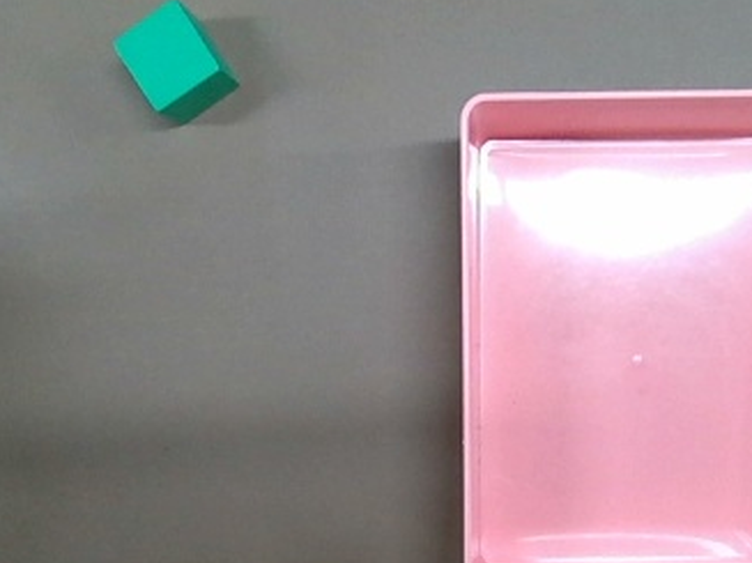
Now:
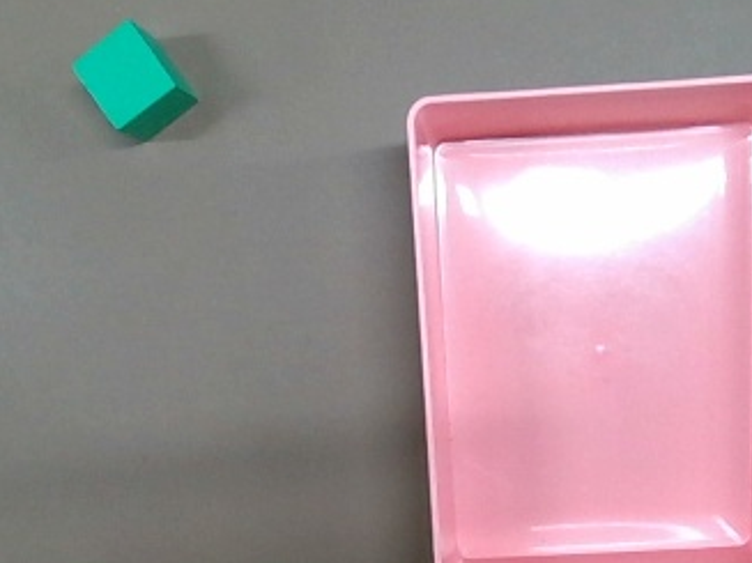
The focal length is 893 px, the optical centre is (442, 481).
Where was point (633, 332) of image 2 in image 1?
[673, 343]
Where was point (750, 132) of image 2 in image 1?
out of view
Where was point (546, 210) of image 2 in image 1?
[591, 214]
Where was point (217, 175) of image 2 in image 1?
[256, 162]
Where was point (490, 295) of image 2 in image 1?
[530, 298]
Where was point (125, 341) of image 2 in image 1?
[152, 328]
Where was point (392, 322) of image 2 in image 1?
[427, 322]
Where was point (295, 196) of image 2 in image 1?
[335, 188]
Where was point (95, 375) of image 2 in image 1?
[119, 362]
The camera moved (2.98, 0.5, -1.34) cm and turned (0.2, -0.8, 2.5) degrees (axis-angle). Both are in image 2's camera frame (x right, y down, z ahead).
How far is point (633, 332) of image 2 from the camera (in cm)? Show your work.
Match in image 1: (673, 343)
Lens distortion: small
Without the rotation = (673, 343) rotated by (-0.2, 0.8, -2.5) degrees = (680, 335)
Parallax in x = 680 − 633 = 47 px
Pixels from centre = 680 − 442 = 238 px
Depth = (focal length × move right − pixels from centre × move ahead) ÷ parallax = (893 × 2.98 − 238 × (-1.34)) ÷ 47 = (2661.14 − (-318.92)) ÷ 47 = 2980.06 ÷ 47 = 63.4 cm
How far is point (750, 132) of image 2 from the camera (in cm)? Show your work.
Match in image 1: out of view, so can't triangulate
Depth ≈ 59.5 cm
